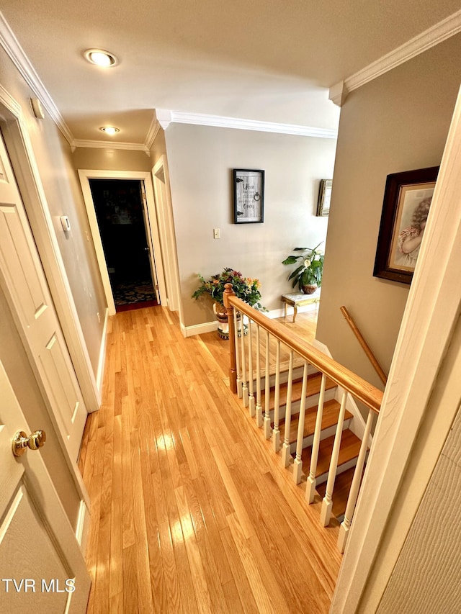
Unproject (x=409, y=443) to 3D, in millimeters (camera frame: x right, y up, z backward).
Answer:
(382, -290, -503)

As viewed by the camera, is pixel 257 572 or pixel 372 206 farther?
pixel 372 206

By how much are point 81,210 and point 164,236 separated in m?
1.08

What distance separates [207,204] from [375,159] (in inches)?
65.6

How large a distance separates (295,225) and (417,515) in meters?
3.25

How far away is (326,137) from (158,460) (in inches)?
155

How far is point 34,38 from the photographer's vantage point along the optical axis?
1.28 meters

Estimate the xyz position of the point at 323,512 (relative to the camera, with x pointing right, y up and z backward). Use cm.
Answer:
(47, -104, -119)

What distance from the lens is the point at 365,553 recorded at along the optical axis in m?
0.66

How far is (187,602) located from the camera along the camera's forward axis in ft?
3.22

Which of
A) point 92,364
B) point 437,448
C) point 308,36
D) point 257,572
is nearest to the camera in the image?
point 437,448

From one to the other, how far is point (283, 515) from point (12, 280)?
175 centimetres

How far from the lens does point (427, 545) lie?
0.51 metres

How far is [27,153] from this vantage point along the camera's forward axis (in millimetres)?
1312

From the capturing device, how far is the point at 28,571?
635 mm

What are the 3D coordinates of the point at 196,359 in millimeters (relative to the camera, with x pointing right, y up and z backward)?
(-374, -575, -2584)

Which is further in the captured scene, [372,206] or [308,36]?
[372,206]

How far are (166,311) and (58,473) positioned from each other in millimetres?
2991

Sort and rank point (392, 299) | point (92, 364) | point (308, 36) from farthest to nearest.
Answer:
point (92, 364) → point (392, 299) → point (308, 36)

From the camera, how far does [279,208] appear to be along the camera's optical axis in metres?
3.12

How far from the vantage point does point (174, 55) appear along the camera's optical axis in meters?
1.47

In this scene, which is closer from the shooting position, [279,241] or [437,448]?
[437,448]

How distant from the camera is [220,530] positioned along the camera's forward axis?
3.93ft
